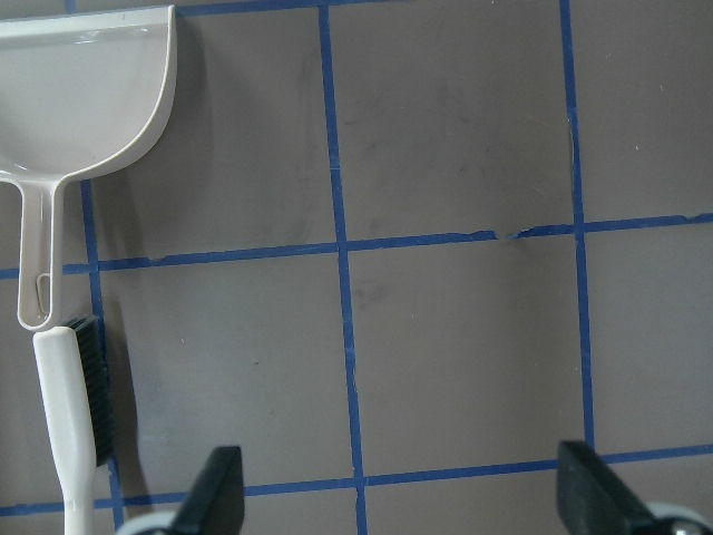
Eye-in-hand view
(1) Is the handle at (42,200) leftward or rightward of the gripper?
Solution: Left, as far as I can tell.
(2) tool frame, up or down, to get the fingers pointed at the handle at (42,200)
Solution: It's up in the gripper's frame.
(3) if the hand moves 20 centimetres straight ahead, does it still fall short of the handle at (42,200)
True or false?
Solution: True.
